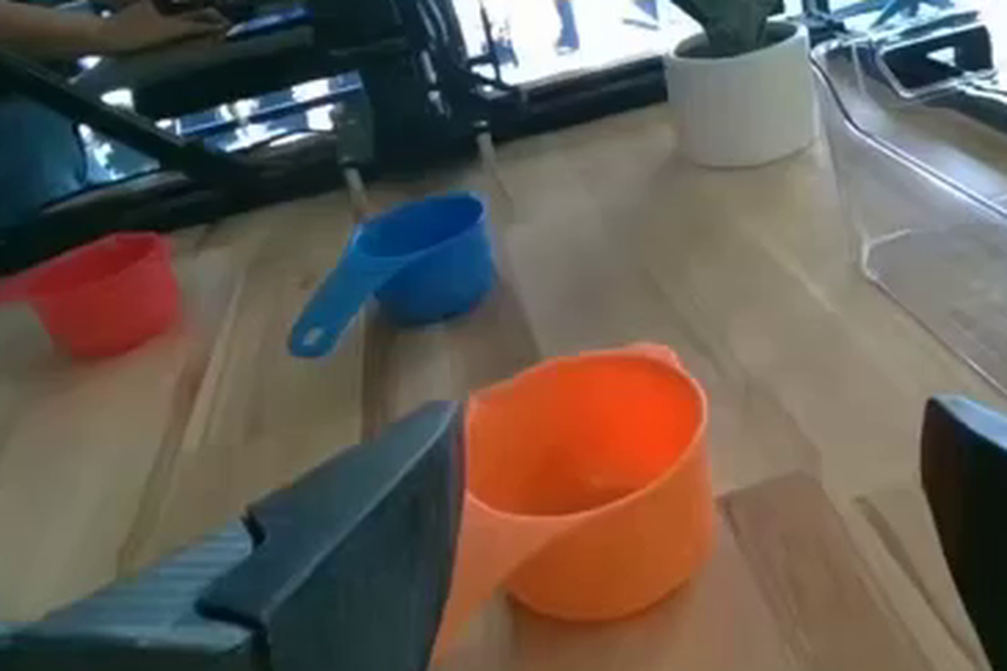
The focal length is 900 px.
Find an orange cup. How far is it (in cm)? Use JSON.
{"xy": [580, 553], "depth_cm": 26.0}
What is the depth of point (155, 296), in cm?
53.8
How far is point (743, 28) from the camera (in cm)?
56.8
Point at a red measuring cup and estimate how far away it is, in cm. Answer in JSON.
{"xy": [100, 294], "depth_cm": 50.9}
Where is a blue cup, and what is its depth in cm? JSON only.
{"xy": [415, 263], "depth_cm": 45.7}
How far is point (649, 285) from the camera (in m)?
0.48
